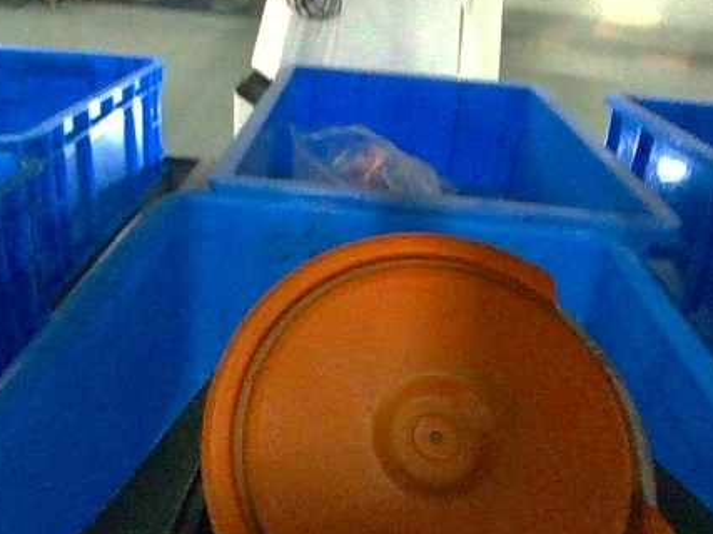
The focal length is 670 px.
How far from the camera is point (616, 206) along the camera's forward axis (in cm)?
59.7

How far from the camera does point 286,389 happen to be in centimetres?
6.6

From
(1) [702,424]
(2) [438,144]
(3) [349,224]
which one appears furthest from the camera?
(2) [438,144]

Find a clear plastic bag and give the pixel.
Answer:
[363, 162]

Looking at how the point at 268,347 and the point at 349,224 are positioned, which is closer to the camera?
the point at 268,347

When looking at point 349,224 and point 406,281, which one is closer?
point 406,281

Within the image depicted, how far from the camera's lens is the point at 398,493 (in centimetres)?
6.5

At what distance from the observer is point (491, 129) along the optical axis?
930mm

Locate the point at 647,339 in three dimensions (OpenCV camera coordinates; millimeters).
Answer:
(166, 42, 399)

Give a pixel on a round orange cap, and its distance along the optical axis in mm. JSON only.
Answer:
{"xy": [431, 438], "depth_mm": 66}

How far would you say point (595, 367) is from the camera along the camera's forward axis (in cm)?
6.9

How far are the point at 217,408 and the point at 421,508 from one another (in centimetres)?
2.2

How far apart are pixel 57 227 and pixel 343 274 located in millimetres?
604

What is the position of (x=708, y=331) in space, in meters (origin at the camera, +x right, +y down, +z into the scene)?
(0.334, 0.061, 0.663)

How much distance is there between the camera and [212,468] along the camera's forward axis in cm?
6.4

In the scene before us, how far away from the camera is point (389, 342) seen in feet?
0.22

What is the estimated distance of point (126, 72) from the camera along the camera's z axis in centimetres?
91.0
